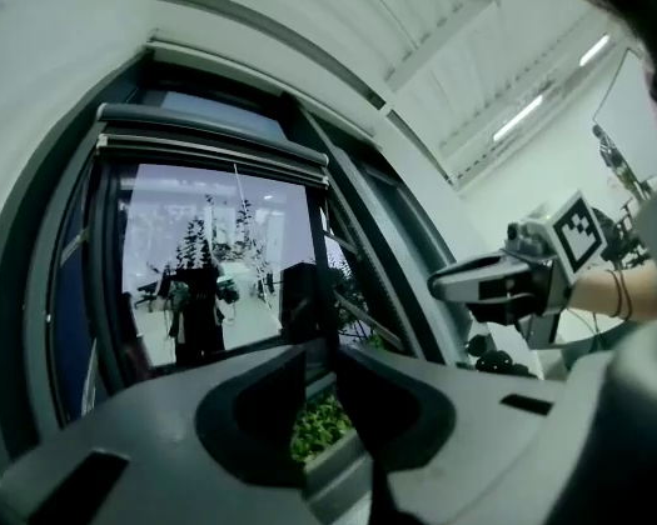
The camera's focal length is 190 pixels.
The actual distance between the point at (438, 359) and the point at (427, 168) is close to 1.263 meters.
Comparing the point at (426, 110) and the point at (438, 359), the smaller distance from the camera belongs to the point at (438, 359).
The segment joining the point at (426, 110) and the point at (253, 168) has a length of 2.312 meters.
The camera is separated from the point at (427, 168) by 1.180 meters.
Depth-wise, the point at (354, 170) exceeds the point at (253, 168) by 0.216 meters.
Comparing the point at (486, 283) and the point at (417, 350), the smaller distance from the camera belongs to the point at (486, 283).
